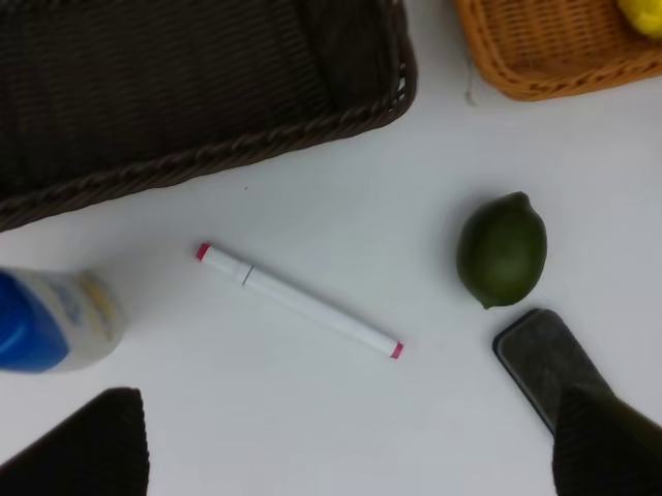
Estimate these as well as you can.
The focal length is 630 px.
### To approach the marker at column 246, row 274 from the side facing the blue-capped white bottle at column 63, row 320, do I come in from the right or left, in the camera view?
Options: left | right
left

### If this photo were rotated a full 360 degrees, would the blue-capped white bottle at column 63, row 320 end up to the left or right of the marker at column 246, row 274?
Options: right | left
left

